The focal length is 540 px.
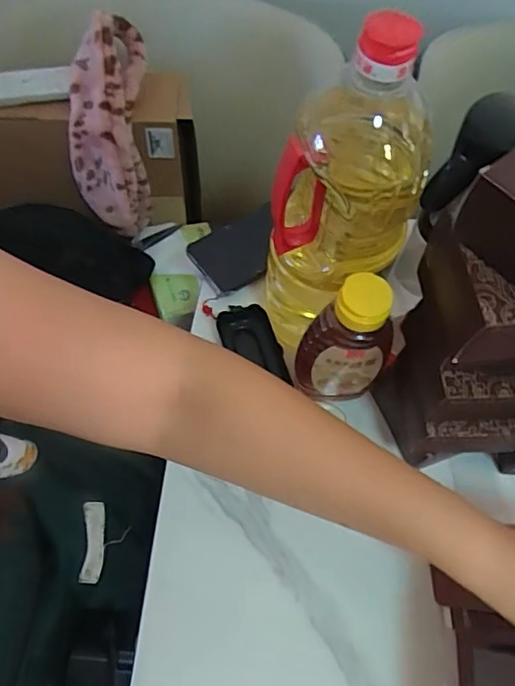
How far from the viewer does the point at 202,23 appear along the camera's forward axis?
725 millimetres

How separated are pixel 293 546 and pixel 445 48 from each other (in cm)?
63.7

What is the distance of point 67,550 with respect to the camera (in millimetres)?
430

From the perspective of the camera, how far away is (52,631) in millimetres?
400

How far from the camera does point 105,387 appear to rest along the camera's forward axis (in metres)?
0.30

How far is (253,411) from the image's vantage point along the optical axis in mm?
333

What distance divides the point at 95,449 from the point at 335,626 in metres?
0.28

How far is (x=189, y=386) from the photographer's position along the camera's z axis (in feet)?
1.08

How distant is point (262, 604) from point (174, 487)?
12.7 cm

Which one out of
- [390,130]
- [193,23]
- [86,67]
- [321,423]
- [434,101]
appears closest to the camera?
[321,423]

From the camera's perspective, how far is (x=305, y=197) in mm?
474

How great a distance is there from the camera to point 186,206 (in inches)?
28.88

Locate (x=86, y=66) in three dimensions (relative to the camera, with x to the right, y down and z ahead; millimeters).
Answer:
(-188, -303, 610)

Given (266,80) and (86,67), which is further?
(266,80)

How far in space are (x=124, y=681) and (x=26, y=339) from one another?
0.912ft

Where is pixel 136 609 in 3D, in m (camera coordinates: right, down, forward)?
(-0.112, 0.246, 0.472)

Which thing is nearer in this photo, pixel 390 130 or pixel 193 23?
pixel 390 130

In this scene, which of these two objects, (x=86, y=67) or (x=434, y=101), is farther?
(x=434, y=101)

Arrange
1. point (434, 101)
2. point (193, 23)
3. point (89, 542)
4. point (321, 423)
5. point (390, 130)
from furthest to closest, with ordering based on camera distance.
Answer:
point (434, 101) > point (193, 23) > point (89, 542) > point (390, 130) > point (321, 423)

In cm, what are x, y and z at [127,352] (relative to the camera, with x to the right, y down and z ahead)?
(-7.5, 0.6, 30.9)

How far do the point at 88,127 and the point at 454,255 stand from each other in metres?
0.43

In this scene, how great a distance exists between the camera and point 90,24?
1.937 ft

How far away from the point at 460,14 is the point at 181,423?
621mm
